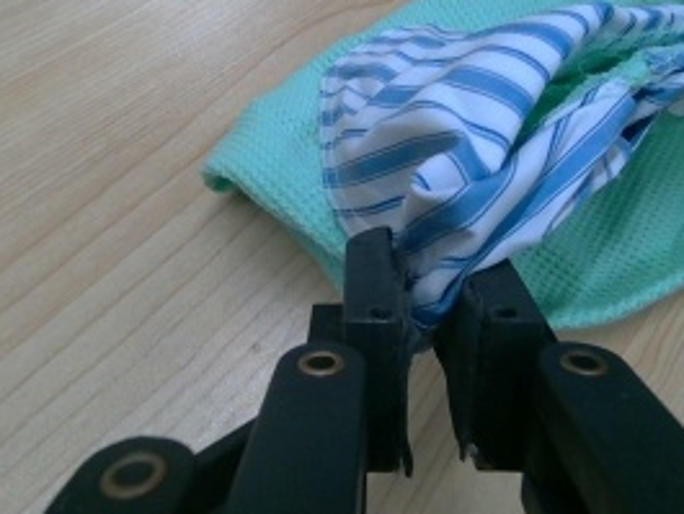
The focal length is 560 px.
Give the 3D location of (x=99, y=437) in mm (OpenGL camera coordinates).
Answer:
(-58, -43, -136)

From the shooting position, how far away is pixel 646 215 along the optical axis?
0.163m

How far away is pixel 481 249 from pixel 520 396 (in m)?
0.025

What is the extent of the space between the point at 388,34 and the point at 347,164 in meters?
0.050

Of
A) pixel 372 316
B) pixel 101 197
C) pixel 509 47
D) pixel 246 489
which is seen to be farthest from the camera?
pixel 101 197

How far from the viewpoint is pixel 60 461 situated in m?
0.133

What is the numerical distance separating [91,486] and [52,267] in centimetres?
11.3

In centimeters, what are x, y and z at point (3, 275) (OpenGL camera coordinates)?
(-9.1, -0.5, -15.3)

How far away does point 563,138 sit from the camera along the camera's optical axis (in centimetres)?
9.2

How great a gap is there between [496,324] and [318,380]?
25 mm

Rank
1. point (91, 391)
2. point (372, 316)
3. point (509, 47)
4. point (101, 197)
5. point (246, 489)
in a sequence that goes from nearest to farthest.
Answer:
point (246, 489)
point (372, 316)
point (509, 47)
point (91, 391)
point (101, 197)

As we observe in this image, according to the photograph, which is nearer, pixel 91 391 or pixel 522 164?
pixel 522 164

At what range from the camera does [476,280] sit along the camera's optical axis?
0.281ft

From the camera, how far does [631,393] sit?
0.208 ft

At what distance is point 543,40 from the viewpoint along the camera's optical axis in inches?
3.91

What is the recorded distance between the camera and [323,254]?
133mm

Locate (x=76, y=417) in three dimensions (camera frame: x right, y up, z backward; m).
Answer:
(-0.064, -0.039, -0.138)

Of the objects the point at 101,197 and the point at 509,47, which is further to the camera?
the point at 101,197

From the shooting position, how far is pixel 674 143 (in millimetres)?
170

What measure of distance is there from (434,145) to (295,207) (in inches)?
1.67

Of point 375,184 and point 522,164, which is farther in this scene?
point 375,184

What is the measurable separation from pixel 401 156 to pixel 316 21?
11.6 centimetres

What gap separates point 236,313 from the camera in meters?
0.150
